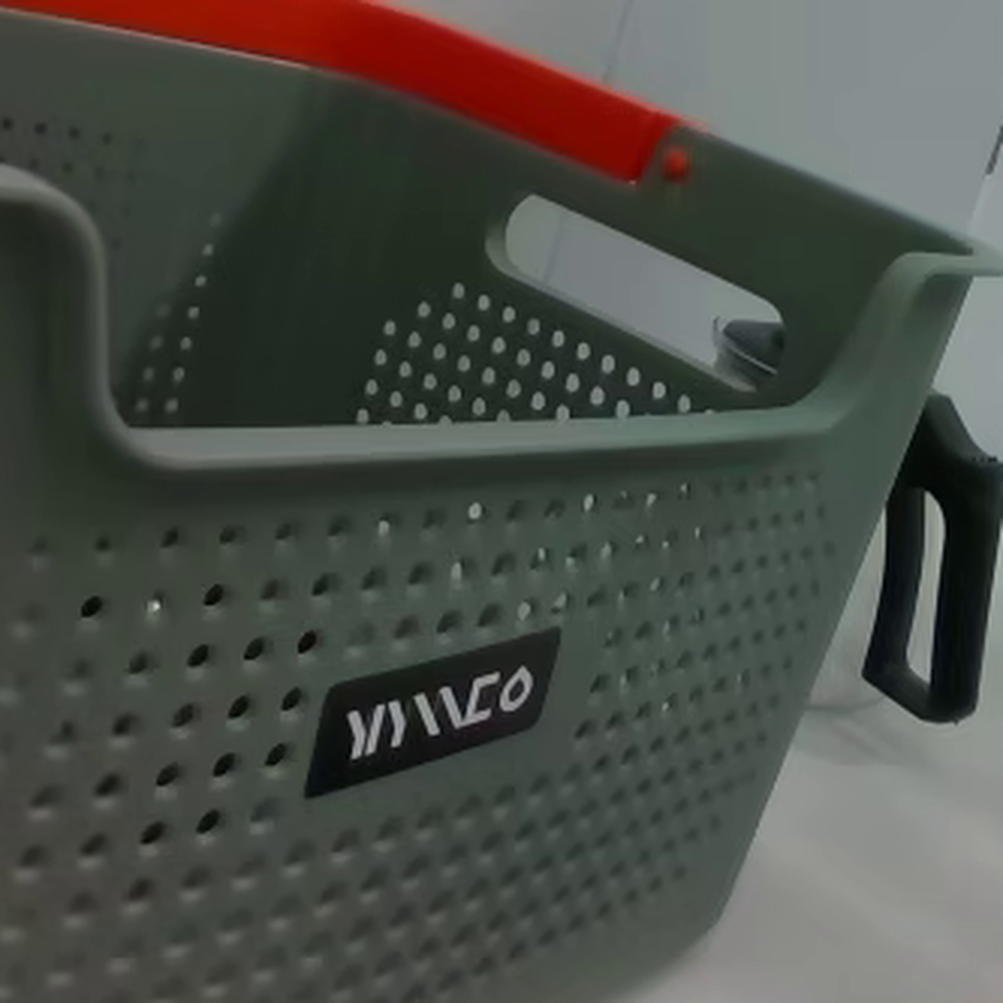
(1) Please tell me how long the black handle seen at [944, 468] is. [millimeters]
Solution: About 103 mm.
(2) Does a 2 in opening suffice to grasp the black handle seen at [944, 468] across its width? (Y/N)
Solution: Y.
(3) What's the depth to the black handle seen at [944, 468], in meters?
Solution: About 0.607 m.
